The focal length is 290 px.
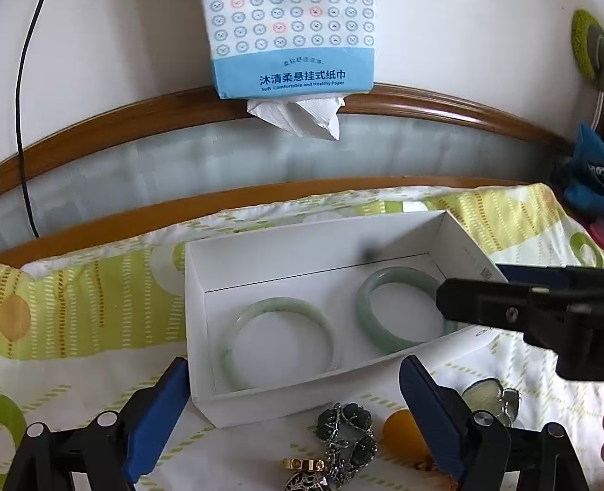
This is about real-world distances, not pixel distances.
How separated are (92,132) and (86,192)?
95mm

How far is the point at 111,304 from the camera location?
6.51 inches

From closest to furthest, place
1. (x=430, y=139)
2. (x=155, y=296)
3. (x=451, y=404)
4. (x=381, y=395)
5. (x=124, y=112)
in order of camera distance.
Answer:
1. (x=451, y=404)
2. (x=381, y=395)
3. (x=155, y=296)
4. (x=124, y=112)
5. (x=430, y=139)

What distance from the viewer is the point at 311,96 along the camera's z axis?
10.17 inches

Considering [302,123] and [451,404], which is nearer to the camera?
[451,404]

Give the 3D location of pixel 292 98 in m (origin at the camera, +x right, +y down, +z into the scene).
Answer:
(-0.008, -0.146, 0.259)

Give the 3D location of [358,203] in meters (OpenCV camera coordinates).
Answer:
(0.051, -0.038, 0.253)

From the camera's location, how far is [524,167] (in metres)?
0.483

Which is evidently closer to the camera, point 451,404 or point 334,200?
point 451,404

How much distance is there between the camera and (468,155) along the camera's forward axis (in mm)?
442

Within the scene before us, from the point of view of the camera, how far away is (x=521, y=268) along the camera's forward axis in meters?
0.144

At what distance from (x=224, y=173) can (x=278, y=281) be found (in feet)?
0.721

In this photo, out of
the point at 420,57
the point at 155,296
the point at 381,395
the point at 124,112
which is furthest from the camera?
the point at 420,57

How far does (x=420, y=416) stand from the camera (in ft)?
0.268

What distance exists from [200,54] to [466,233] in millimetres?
315

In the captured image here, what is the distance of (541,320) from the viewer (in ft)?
0.224

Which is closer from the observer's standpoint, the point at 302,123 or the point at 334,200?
the point at 334,200

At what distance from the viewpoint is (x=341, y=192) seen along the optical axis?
27.4cm

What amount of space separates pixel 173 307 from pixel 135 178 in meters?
0.229

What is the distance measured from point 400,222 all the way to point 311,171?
0.229 meters

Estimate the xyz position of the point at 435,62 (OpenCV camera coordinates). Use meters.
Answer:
(0.188, -0.268, 0.316)

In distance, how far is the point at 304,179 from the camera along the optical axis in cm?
40.1

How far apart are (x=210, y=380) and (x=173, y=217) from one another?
0.189m
